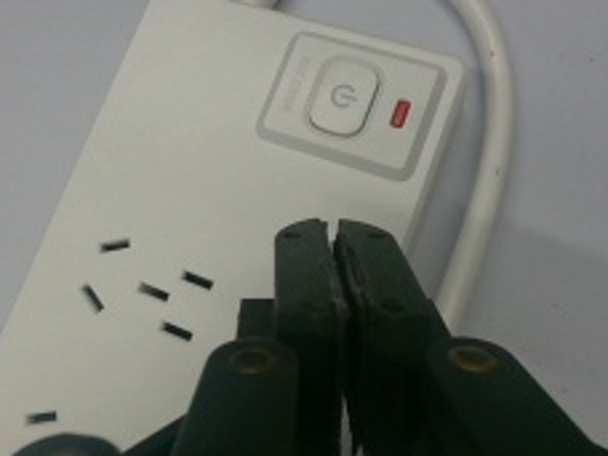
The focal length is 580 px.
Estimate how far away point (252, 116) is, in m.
0.138
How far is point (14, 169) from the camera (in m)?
0.179
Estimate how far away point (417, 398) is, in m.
0.074
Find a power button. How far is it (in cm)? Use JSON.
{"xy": [348, 78], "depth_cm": 13.3}
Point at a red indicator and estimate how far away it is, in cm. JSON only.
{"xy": [398, 116], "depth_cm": 13.0}
